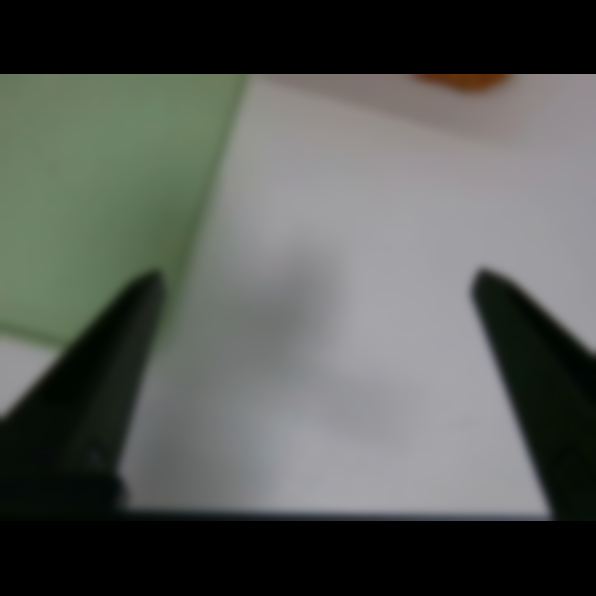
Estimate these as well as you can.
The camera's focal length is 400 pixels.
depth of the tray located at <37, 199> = 26 centimetres
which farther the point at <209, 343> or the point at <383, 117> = the point at <383, 117>
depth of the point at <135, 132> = 27 centimetres
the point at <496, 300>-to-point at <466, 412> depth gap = 16 centimetres
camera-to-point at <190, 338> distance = 25 centimetres
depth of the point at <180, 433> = 24 centimetres
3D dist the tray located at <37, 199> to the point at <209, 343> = 15 centimetres
